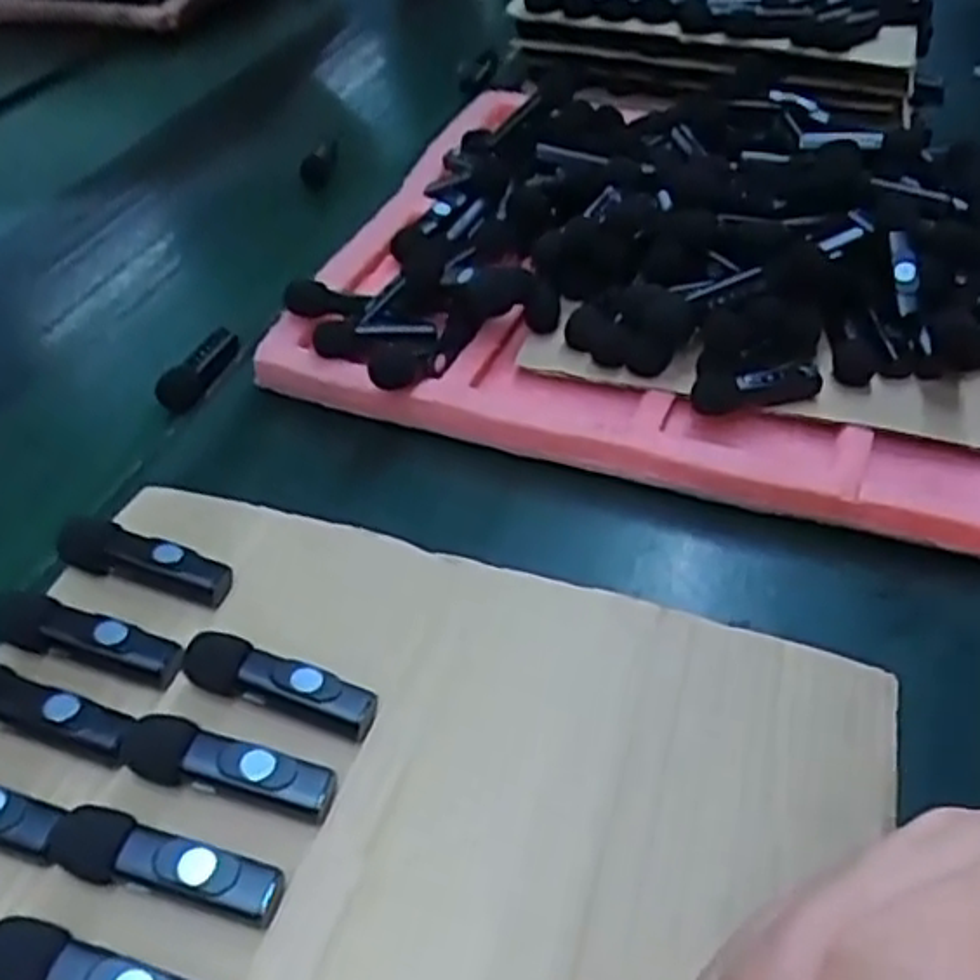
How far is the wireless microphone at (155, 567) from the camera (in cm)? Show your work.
Edge pixels: (60, 533), (230, 589)
True size parallel to the image plane ~ 6.5 cm
Apparent size = sqrt((230 - 60)**2 + (589 - 533)**2) = 179 px
Focal length ~ 990 px
Distance = focal length * true size / apparent size = 990 * 6.5 / 179 = 35.9 cm
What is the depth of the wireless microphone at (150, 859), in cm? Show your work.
Edge pixels: (51, 834), (282, 893)
True size parallel to the image plane ~ 6.7 cm
Apparent size = sqrt((282 - 51)**2 + (893 - 834)**2) = 238 px
Distance = focal length * true size / apparent size = 990 * 6.7 / 238 = 27.9 cm
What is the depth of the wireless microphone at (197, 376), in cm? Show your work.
Edge pixels: (231, 332), (163, 407)
True size parallel to the image plane ~ 5.6 cm
Apparent size = sqrt((231 - 163)**2 + (407 - 332)**2) = 101 px
Distance = focal length * true size / apparent size = 990 * 5.6 / 101 = 54.9 cm
